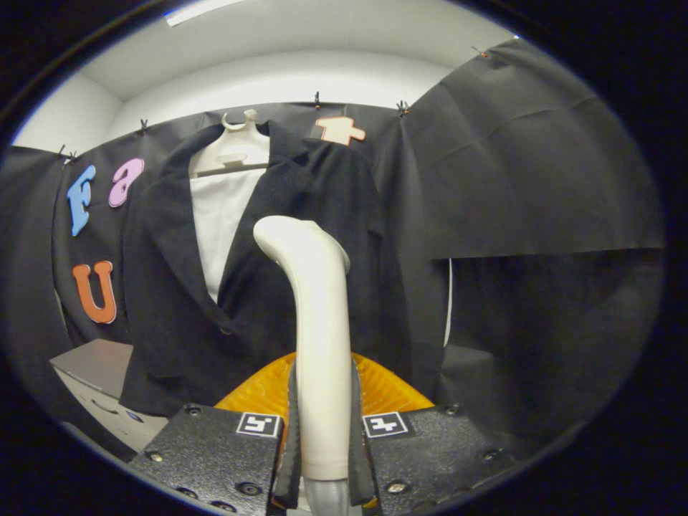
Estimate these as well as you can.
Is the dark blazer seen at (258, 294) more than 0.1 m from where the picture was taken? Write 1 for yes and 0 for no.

1

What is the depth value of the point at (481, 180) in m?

0.520 m

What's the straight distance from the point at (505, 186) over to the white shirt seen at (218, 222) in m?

0.620 m

